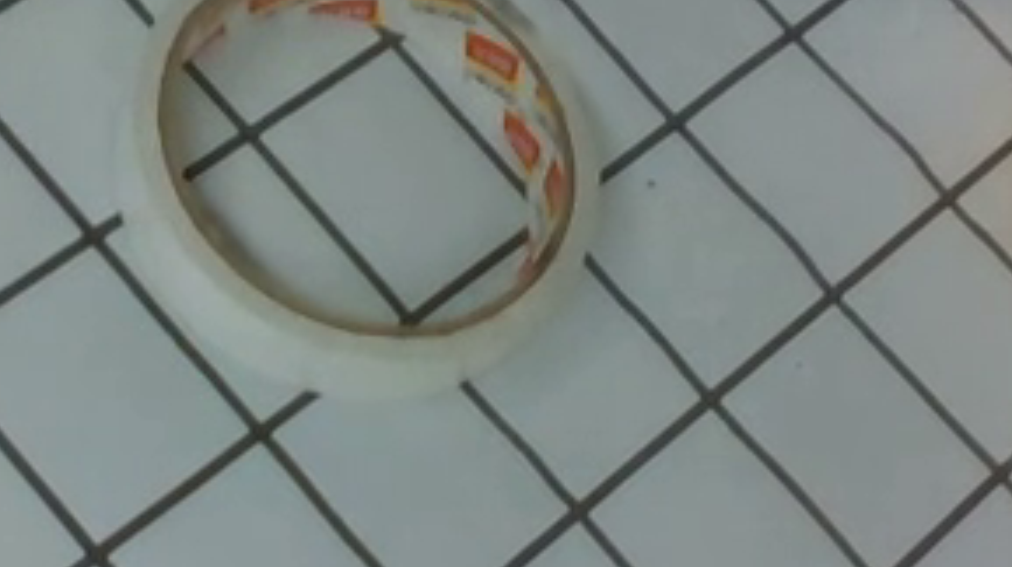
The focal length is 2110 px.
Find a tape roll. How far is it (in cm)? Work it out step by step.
Location: (463, 29)
Endpoints: (132, 110), (591, 235)
Apparent size = √((591 - 132)² + (235 - 110)²) = 476 px
Physical size ≈ 9.1 cm
Depth = focal length × physical size / apparent size = 2110 × 9.1 / 476 = 40.3 cm
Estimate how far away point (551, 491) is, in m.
0.401
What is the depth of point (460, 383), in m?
0.401
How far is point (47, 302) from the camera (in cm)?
38.7
